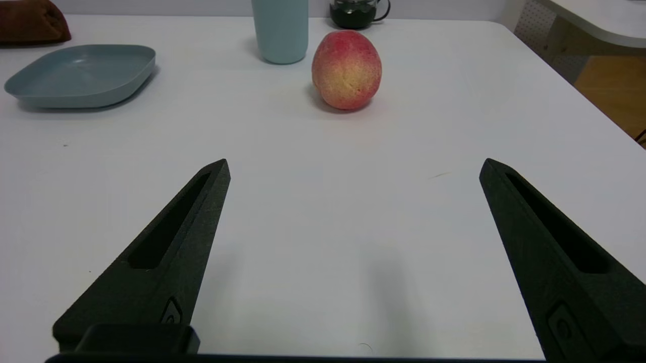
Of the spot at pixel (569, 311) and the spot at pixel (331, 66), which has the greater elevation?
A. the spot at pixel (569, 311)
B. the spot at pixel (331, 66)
A
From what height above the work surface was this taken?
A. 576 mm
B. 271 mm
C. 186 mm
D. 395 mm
C
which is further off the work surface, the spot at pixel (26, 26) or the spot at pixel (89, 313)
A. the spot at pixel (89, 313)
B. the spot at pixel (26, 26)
A
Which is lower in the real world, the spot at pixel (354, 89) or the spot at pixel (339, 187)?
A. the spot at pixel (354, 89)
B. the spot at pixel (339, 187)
B
